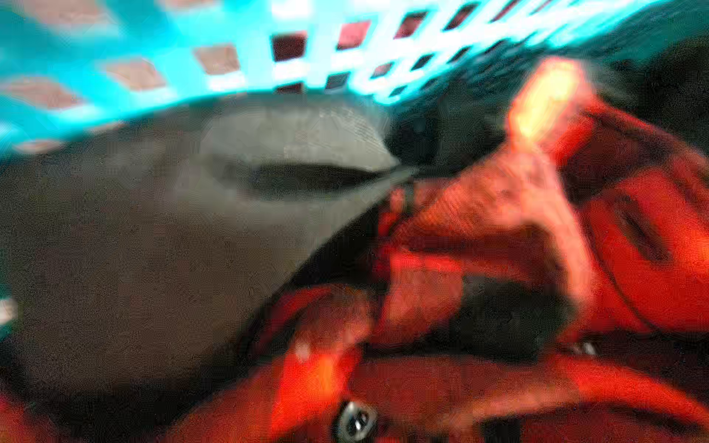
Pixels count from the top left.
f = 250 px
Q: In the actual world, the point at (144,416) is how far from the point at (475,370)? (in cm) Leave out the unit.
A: 8
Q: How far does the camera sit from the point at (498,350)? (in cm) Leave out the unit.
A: 7
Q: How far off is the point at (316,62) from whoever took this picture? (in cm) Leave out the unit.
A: 6
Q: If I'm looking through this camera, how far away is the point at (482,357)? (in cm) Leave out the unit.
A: 7
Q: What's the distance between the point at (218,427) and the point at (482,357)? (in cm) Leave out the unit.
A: 7
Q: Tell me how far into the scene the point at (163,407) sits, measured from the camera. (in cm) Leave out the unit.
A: 6
